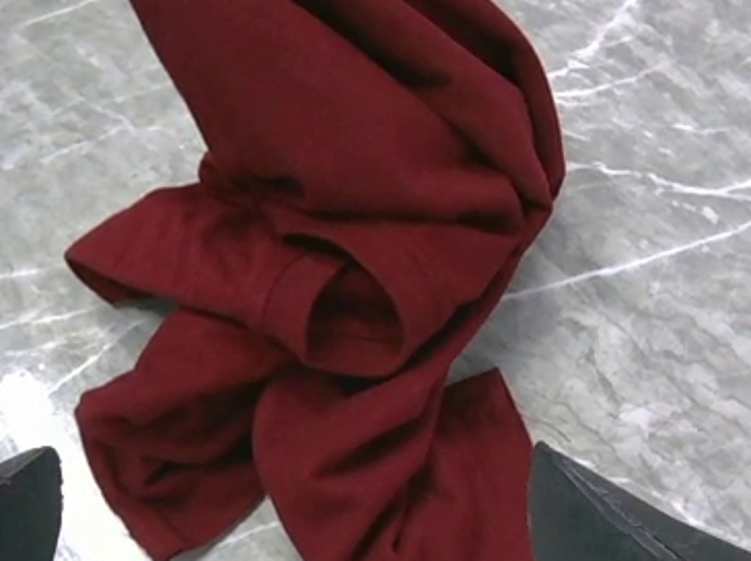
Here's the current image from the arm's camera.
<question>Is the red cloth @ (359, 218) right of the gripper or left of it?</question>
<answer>right</answer>
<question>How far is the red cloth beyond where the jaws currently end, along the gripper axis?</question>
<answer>15.2 cm</answer>
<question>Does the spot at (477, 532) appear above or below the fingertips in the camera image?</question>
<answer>below</answer>
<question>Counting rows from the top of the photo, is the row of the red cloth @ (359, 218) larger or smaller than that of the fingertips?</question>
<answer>smaller</answer>
